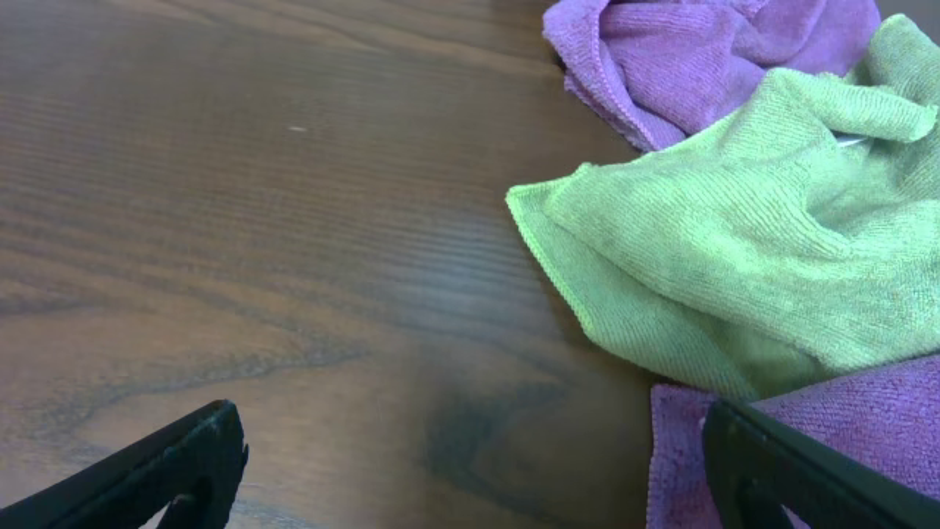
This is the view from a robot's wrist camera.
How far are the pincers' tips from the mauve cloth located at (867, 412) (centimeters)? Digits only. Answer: 14.0
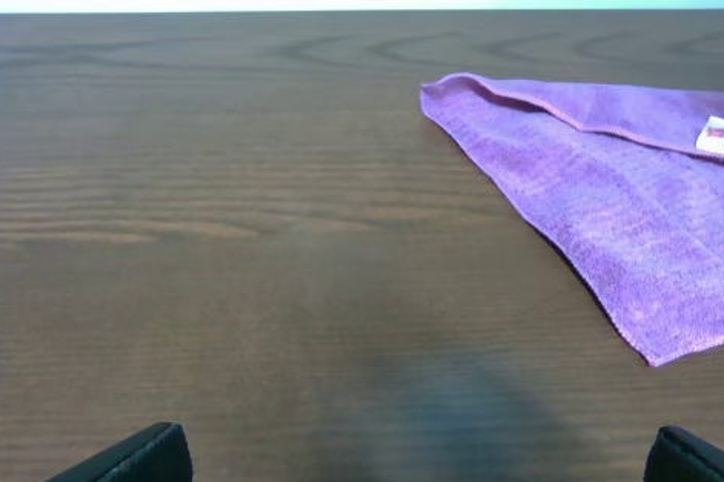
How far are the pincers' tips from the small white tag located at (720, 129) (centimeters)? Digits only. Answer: 42.0
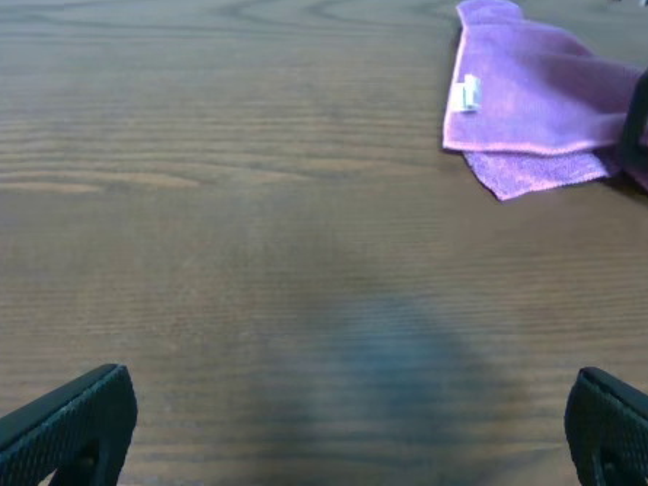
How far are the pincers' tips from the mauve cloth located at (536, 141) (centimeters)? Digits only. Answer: 29.6
